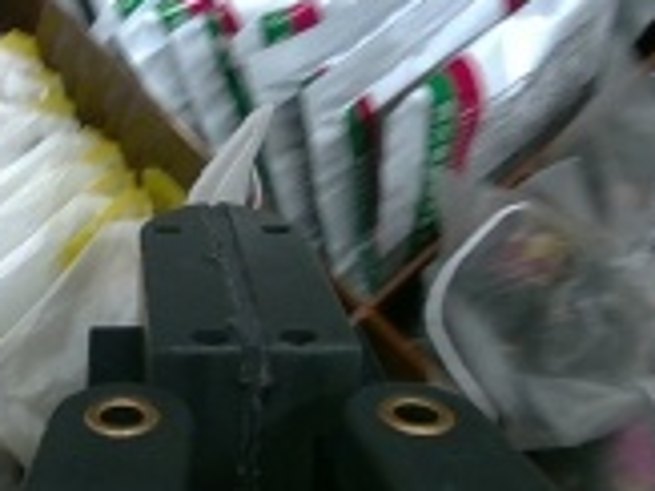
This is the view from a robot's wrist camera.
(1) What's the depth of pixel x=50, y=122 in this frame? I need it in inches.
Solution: 7.4 inches from the camera.
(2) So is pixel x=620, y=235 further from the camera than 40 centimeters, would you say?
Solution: no
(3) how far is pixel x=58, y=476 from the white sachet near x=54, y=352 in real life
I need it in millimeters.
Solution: 103 millimeters or so.
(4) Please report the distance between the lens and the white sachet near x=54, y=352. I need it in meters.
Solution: Its depth is about 0.165 meters.
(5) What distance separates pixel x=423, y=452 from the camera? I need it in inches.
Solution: It's 3.0 inches away.
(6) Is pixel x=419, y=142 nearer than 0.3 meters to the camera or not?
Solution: yes
